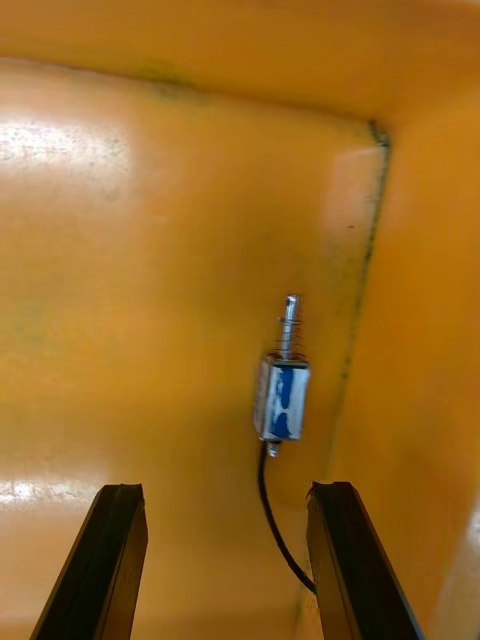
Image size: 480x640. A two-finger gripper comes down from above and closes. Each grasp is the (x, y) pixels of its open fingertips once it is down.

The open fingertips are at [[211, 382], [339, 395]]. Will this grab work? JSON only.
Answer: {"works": false, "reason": "blocked"}

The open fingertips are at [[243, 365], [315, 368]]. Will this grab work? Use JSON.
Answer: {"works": true}

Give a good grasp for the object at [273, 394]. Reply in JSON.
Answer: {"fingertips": [[241, 369], [314, 367]]}

